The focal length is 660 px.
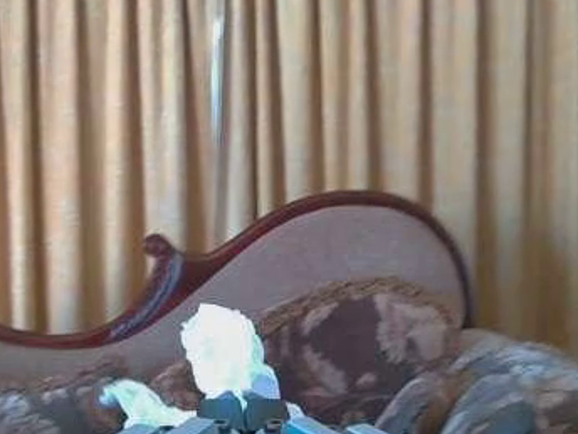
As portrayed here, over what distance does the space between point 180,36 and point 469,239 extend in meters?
1.20

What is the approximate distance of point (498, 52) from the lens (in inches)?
92.59

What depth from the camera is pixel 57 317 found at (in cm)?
219.2

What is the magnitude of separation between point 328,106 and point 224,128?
0.37 meters

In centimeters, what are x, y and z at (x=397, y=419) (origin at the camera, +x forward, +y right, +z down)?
(112.8, 18.2, 34.5)

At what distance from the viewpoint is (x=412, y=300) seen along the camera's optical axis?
148.3 cm

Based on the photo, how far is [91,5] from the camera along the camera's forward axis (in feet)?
7.32

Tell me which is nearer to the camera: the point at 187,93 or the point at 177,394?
the point at 177,394

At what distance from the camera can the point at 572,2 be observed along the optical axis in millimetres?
2368

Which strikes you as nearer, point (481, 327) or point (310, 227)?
point (310, 227)

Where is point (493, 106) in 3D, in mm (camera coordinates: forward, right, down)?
(2347, 680, -368)

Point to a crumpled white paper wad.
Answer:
(225, 349)

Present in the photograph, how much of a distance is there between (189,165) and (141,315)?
2.244ft

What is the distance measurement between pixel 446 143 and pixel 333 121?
1.272ft

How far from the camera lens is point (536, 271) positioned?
234.9 centimetres

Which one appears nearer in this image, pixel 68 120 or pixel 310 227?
pixel 310 227

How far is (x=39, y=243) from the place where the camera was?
2204mm

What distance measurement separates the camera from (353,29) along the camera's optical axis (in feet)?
7.63
